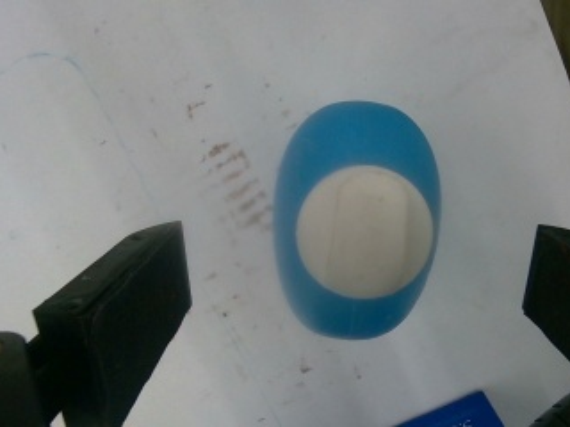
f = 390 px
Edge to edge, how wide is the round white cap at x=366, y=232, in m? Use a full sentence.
Edge to edge, the round white cap at x=366, y=232 spans 0.034 m.
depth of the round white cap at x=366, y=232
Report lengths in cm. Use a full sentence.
The round white cap at x=366, y=232 sits 9.5 cm from the camera.
